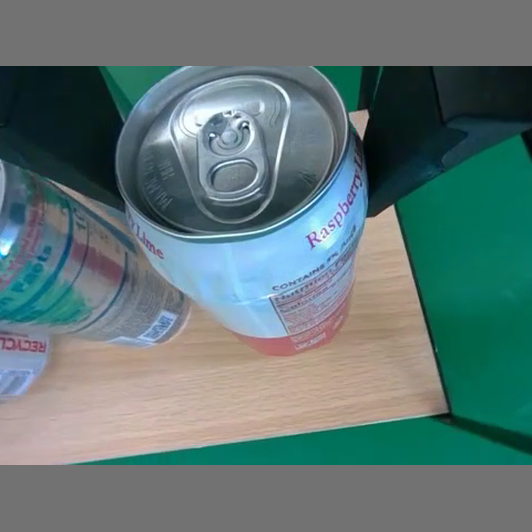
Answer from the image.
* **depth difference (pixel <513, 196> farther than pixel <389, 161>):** 17.2 cm
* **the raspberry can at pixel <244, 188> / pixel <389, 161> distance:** 3.3 cm
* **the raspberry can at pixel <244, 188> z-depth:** 8.5 cm
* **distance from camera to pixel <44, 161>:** 7.3 cm
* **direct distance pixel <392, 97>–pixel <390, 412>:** 15.8 cm
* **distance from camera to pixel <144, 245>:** 9.1 cm
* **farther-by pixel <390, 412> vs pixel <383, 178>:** 10.1 cm
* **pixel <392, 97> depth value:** 7.7 cm
